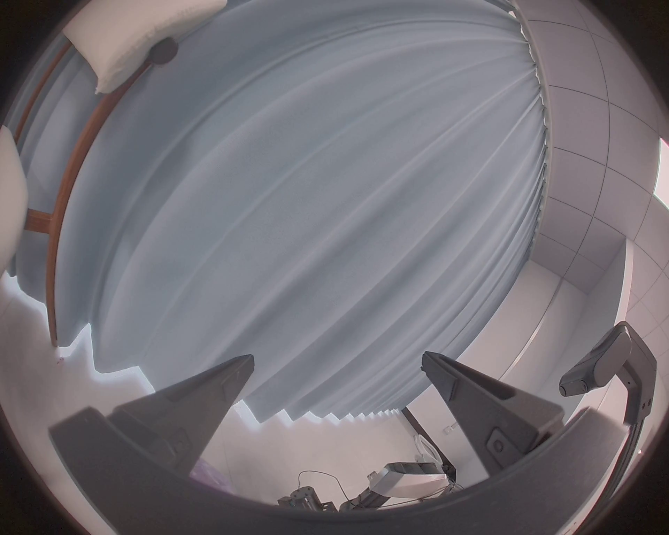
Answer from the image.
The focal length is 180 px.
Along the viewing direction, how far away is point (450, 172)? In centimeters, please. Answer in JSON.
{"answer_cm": 39.1}

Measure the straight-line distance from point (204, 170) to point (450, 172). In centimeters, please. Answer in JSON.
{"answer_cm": 53.3}

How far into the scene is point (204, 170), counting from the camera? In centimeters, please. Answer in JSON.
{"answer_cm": 18.5}

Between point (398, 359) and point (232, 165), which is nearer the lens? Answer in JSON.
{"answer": "point (232, 165)"}

